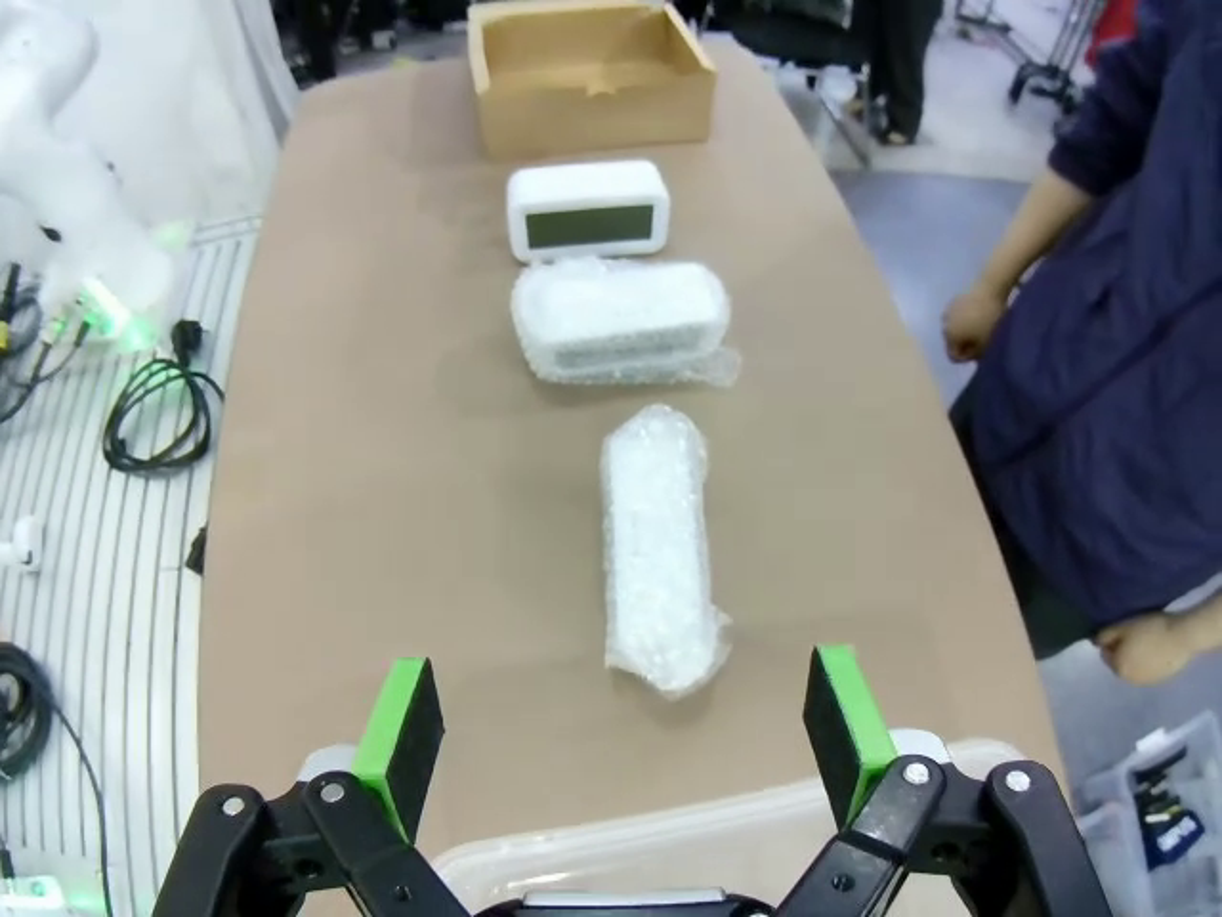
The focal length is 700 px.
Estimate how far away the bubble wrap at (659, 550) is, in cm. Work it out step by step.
True size ≈ 5.8 cm
Endpoints: (605, 552), (706, 550)
Size in pixels = sqrt((706 - 605)^2 + (552 - 550)^2) = 101 px
Depth = focal length * true size / size in pixels = 700 * 5.8 / 101 = 40.2 cm
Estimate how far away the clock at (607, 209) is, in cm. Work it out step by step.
True size ≈ 13.4 cm
Endpoints: (509, 216), (669, 205)
Size in pixels = sqrt((669 - 509)^2 + (216 - 205)^2) = 160 px
Depth = focal length * true size / size in pixels = 700 * 13.4 / 160 = 58.6 cm
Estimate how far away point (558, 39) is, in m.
0.724
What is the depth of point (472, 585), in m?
0.460
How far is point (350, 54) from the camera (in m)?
2.408
